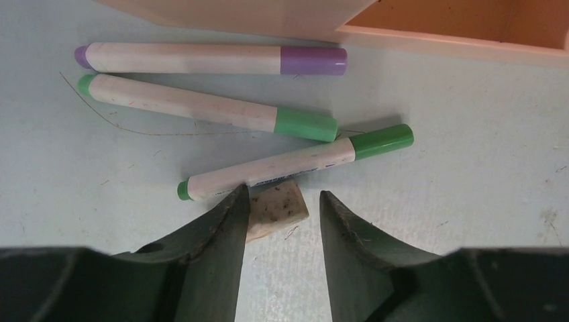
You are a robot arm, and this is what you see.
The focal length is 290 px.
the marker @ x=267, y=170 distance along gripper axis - 8 mm
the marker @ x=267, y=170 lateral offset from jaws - left: 8 mm
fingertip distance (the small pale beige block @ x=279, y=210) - 8 mm
